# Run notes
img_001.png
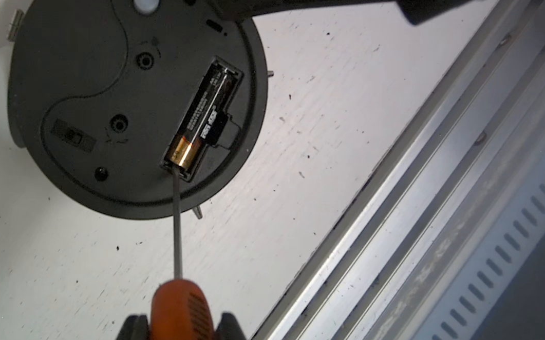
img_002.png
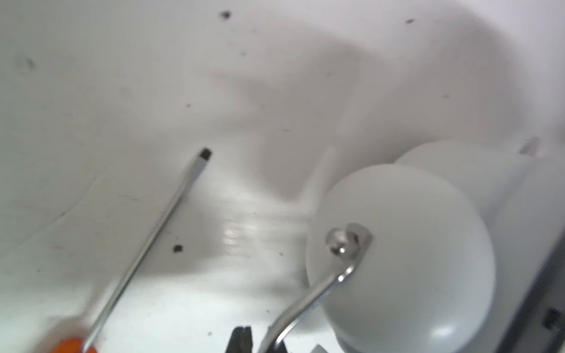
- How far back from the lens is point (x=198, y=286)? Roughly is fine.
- 111 mm.
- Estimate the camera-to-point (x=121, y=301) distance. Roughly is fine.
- 99 mm.
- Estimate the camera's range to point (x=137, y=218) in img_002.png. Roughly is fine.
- 91 mm.
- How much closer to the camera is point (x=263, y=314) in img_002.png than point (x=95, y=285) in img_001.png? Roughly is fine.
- 63 mm.
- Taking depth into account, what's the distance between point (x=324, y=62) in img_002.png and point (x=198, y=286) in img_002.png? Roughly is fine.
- 89 mm.
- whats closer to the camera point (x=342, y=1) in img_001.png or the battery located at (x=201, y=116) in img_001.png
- Point (x=342, y=1) in img_001.png.
